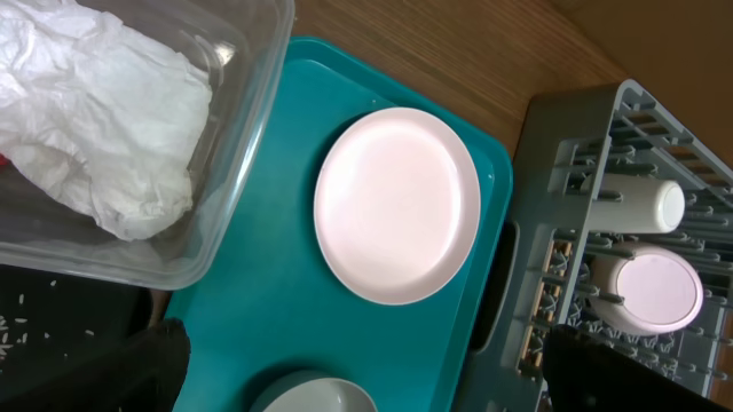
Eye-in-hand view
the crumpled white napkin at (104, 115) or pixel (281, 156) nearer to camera The crumpled white napkin at (104, 115).
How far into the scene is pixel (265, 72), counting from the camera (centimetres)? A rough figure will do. Roughly 21 cm.
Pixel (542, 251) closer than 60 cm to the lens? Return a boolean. True
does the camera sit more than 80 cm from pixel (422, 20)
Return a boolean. False
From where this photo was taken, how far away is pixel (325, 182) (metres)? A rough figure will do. Roughly 0.33 m.
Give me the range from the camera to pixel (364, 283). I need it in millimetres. Roughly 354 mm.
